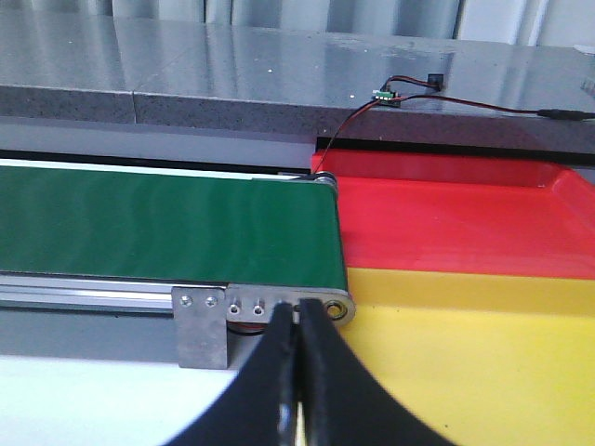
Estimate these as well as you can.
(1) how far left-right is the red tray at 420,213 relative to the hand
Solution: 0.136 m to the right
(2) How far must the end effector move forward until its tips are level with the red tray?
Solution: 0.386 m
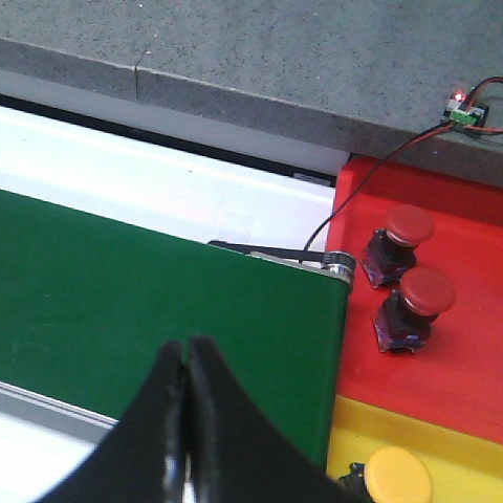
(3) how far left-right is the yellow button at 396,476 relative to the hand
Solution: 0.117 m to the right
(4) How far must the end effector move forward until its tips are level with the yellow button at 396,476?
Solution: 0.130 m
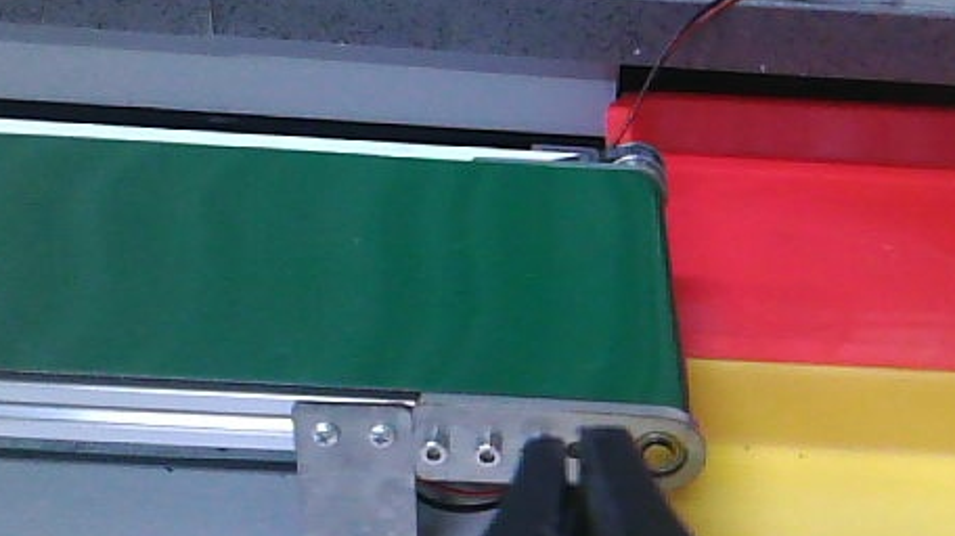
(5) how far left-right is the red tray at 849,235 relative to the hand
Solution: 0.135 m to the right
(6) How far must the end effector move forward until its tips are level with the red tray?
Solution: 0.389 m
